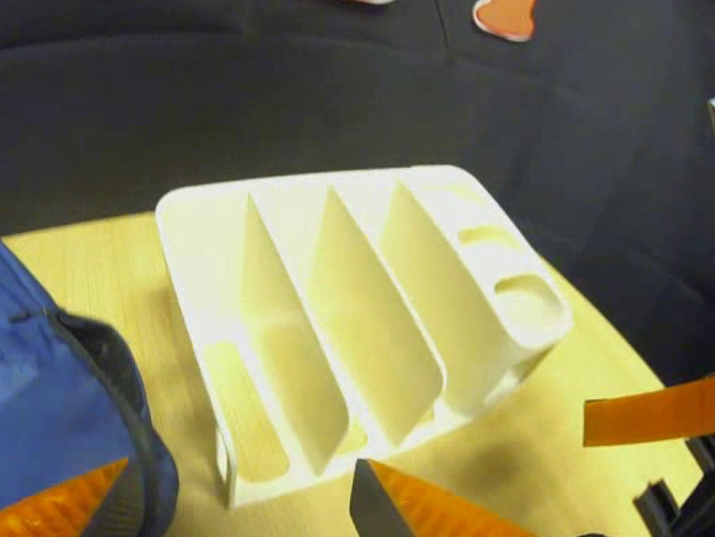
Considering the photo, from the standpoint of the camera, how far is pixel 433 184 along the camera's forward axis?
44.3cm

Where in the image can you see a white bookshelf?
(360, 316)

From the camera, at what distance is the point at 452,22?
21.29 inches

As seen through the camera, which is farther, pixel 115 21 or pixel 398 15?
pixel 398 15

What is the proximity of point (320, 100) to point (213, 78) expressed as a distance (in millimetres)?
152

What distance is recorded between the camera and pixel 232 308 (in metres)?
0.45

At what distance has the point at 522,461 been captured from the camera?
406mm

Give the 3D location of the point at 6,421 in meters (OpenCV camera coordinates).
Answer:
(-0.260, 0.134, 0.231)

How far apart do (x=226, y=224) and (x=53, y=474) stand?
28.7 centimetres

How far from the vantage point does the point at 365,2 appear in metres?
0.46

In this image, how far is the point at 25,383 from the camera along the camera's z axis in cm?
26.0

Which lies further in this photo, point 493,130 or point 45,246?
point 493,130

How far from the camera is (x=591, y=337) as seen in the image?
595 millimetres

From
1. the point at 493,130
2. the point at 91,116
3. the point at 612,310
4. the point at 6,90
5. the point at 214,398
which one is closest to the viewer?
the point at 214,398

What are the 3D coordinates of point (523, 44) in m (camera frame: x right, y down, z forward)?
(0.322, -0.436, 0.636)

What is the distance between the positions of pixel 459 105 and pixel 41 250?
70.7 centimetres

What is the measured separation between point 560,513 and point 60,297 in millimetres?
643

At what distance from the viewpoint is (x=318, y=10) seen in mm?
441
